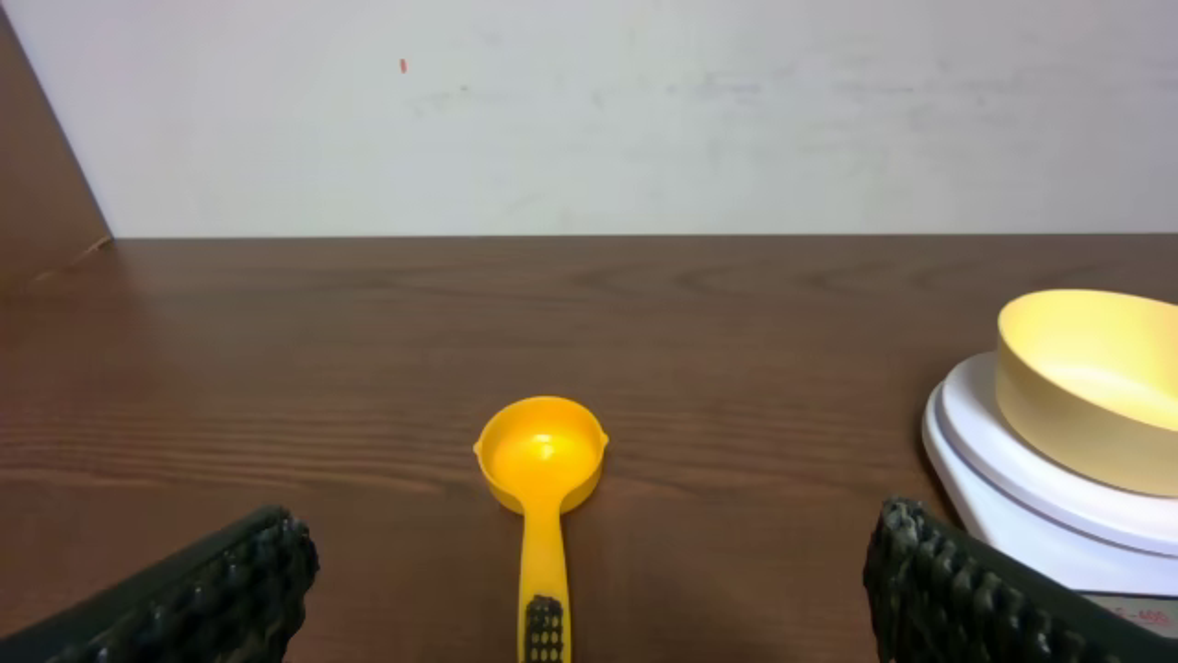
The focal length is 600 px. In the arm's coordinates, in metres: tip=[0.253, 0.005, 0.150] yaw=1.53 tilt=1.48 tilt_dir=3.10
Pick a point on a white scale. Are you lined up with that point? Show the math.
White scale: at (1090, 533)
Going straight down, the gripper lands: below the image
Error right in the image ≈ 0.210 m
Error up in the image ≈ 0.108 m
Image right, in the arm's axes = (cos(yaw), sin(yaw)) = (cos(1.53), sin(1.53)) = (0.041, 0.999)
Image up, in the arm's axes = (-sin(yaw), cos(yaw)) = (-0.999, 0.041)
Move = error right × image right + error up × image up = 0.210 × (0.041, 0.999) + 0.108 × (-0.999, 0.041) = (-0.099, 0.214) m
New position = tip + move = (0.253, 0.005) + (-0.099, 0.214) = (0.154, 0.219) m
Length of the move = √((-0.099)² + 0.214²) = 0.236 m
Lined up (within 0.02 m)? 0.236 ≥ 0.02, so no
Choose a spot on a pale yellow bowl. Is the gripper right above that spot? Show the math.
Pale yellow bowl: at (1061, 407)
Going straight down, the gripper lands: below the image
Error right in the image ≈ 0.203 m
Error up in the image ≈ 0.141 m
Image right, in the arm's axes = (cos(yaw), sin(yaw)) = (cos(1.53), sin(1.53)) = (0.041, 0.999)
Image up, in the arm's axes = (-sin(yaw), cos(yaw)) = (-0.999, 0.041)
Move = error right × image right + error up × image up = 0.203 × (0.041, 0.999) + 0.141 × (-0.999, 0.041) = (-0.133, 0.209) m
New position = tip + move = (0.253, 0.005) + (-0.133, 0.209) = (0.120, 0.214) m
Length of the move = √((-0.133)² + 0.209²) = 0.248 m
Lined up (within 0.02 m)? 0.248 ≥ 0.02, so no
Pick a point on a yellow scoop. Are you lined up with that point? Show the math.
Yellow scoop: at (542, 441)
Going straight down, the gripper lands: below the image
Error right in the image ≈ -0.031 m
Error up in the image ≈ 0.191 m
Image right, in the arm's axes = (cos(yaw), sin(yaw)) = (cos(1.53), sin(1.53)) = (0.041, 0.999)
Image up, in the arm's axes = (-sin(yaw), cos(yaw)) = (-0.999, 0.041)
Move = error right × image right + error up × image up = -0.031 × (0.041, 0.999) + 0.191 × (-0.999, 0.041) = (-0.192, -0.023) m
New position = tip + move = (0.253, 0.005) + (-0.192, -0.023) = (0.061, -0.018) m
Length of the move = √((-0.192)² + (-0.023)²) = 0.193 m
Lined up (within 0.02 m)? 0.193 ≥ 0.02, so no
